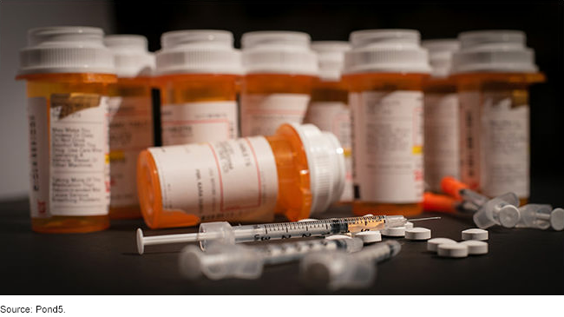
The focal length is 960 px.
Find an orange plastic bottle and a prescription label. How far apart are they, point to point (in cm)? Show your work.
Orange plastic bottle: pixel (241, 178), depth ≈ 39.9 cm
Prescription label: pixel (219, 179), depth ≈ 39.7 cm
Offset across the image ≈ 0.9 cm
Depth offset = 39.9 − 39.7 = 0.2 cm
Distance = √(offset across the image² + depth offset²) = √(0.9² + 0.2²) = 0.9 cm
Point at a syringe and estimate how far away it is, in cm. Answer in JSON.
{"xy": [275, 231], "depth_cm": 36.3}
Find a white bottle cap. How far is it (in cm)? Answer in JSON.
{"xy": [66, 51], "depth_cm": 39.0}
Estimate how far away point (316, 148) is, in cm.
40.8
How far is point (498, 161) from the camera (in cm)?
45.5
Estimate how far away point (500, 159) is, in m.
0.455
